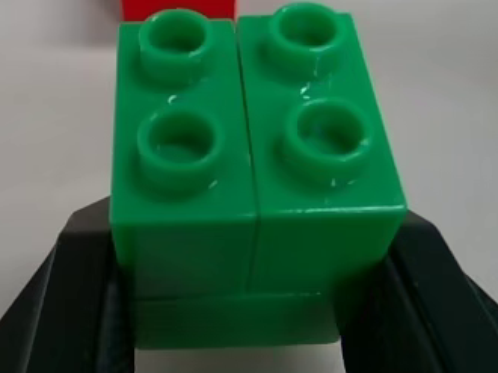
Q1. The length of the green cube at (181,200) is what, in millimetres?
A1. 39 mm.

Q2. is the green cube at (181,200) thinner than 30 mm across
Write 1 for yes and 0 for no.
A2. 1

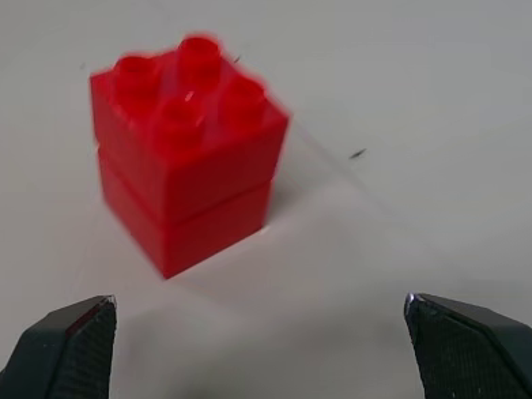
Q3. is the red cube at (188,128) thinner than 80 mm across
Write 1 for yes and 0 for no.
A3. 1

